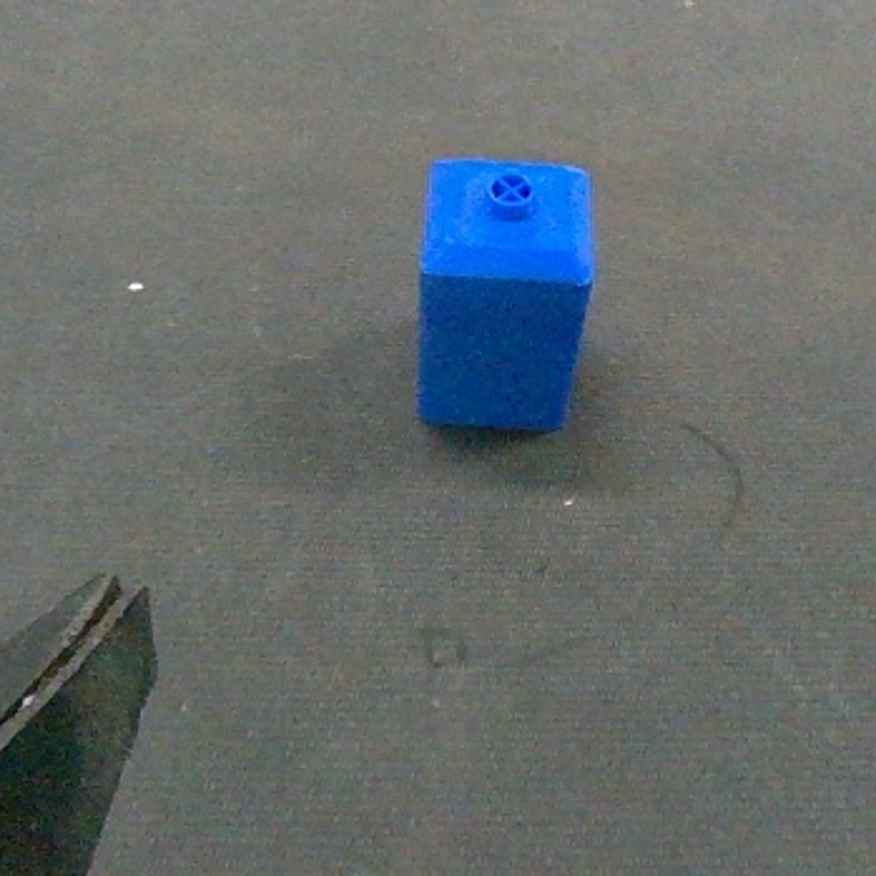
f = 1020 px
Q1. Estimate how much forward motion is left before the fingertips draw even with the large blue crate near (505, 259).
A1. about 160 mm

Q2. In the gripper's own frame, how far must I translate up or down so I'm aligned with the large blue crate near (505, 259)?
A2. down 38 mm

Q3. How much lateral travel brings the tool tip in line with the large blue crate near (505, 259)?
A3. left 3 mm

